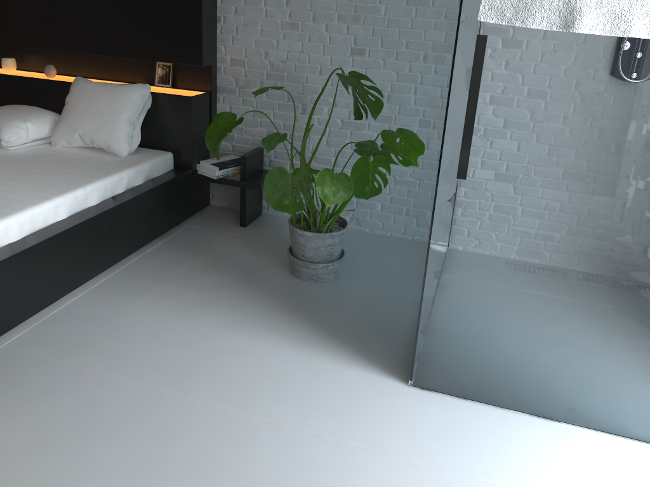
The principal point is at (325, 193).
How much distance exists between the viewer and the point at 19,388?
6.37ft

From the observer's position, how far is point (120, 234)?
279 centimetres

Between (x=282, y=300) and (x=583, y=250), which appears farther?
(x=282, y=300)

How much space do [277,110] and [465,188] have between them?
1858mm

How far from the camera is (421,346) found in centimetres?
202

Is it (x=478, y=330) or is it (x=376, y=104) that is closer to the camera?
(x=478, y=330)

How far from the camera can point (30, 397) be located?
1.90 m

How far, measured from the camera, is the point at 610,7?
153 centimetres

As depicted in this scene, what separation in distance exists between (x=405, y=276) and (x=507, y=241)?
1172mm

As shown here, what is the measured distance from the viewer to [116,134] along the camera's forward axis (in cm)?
312

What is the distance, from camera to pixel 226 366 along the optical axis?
213cm

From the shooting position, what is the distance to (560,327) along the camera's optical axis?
1849 millimetres

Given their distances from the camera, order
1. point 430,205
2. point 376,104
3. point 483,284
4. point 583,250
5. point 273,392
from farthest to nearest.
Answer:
point 430,205, point 376,104, point 273,392, point 483,284, point 583,250

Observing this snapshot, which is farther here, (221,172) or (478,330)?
(221,172)

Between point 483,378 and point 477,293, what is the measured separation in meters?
0.33

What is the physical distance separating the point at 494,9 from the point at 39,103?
3.04 m

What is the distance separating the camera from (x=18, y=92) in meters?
3.62

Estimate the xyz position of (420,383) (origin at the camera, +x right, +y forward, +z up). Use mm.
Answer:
(352, 2065, -700)

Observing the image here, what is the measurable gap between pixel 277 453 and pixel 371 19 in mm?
2280

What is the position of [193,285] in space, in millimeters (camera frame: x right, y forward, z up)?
(-637, 2713, -443)

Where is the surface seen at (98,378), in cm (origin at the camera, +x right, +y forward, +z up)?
(-82, 202, -67)

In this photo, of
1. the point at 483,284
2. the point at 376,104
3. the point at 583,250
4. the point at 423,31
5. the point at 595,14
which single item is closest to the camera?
the point at 595,14

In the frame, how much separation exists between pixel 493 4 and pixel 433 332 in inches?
43.7
